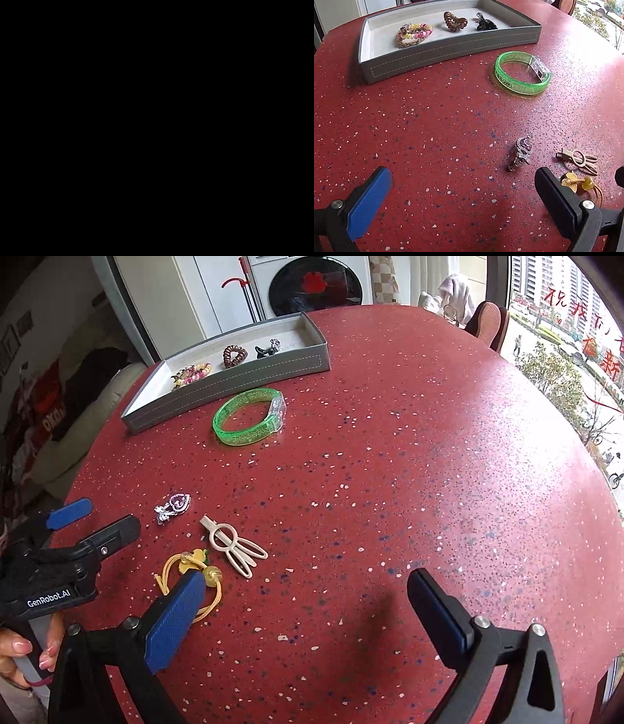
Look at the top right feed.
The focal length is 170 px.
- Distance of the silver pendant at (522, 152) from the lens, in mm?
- about 144 mm
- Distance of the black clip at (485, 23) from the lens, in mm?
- about 267 mm
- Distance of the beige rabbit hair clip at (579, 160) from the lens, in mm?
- about 145 mm
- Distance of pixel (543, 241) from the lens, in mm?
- about 107 mm
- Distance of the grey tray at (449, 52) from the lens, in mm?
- about 215 mm
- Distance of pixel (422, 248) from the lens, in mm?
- about 104 mm
